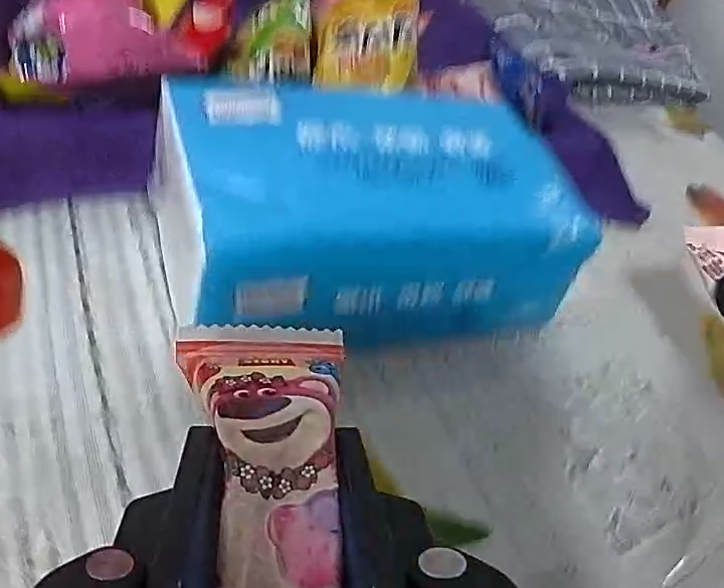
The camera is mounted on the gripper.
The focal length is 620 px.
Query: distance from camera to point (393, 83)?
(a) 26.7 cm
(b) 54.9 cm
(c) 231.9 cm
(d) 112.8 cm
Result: (a) 26.7 cm
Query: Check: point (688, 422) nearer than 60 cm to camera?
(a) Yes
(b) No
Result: (a) Yes
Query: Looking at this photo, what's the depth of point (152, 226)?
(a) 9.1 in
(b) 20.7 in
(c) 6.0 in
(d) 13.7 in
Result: (a) 9.1 in
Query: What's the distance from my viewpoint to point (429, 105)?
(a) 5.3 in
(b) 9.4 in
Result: (b) 9.4 in
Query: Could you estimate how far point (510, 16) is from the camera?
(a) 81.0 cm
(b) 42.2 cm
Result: (b) 42.2 cm
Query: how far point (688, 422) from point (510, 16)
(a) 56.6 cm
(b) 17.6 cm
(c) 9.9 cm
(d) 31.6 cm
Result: (d) 31.6 cm
